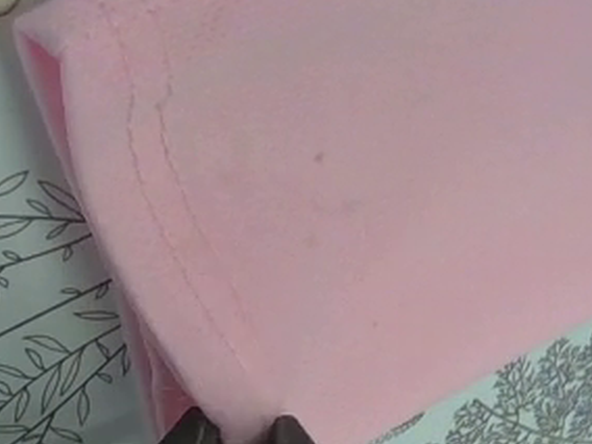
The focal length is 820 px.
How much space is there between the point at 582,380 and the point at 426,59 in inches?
4.47

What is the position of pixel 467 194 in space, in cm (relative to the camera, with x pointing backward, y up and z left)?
(-17.3, 0.5, -3.5)

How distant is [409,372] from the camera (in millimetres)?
180

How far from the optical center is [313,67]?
0.470 ft

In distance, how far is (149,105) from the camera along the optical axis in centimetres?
12.7

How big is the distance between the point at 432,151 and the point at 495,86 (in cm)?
1.8

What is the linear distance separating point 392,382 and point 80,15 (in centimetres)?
10.2

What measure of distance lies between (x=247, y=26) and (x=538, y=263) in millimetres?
96

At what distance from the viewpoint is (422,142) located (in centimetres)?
16.2

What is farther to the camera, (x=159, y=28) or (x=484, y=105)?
(x=484, y=105)

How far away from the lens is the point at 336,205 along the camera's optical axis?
0.155 metres

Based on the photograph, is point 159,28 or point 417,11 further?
point 417,11

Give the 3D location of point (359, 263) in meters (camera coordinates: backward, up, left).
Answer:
(-0.162, -0.008, -0.012)

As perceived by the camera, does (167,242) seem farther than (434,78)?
No

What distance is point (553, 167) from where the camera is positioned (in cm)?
18.5

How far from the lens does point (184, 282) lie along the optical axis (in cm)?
13.7

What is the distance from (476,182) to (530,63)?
0.025 metres

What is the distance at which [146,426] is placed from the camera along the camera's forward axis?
15.1 centimetres

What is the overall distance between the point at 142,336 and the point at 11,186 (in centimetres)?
3.6

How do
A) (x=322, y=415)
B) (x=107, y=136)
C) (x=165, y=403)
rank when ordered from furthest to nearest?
(x=322, y=415), (x=165, y=403), (x=107, y=136)

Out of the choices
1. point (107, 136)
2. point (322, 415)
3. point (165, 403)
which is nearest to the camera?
point (107, 136)

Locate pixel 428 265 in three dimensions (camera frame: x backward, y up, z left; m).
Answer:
(-0.173, -0.009, -0.027)

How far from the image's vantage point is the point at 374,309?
16.8 centimetres
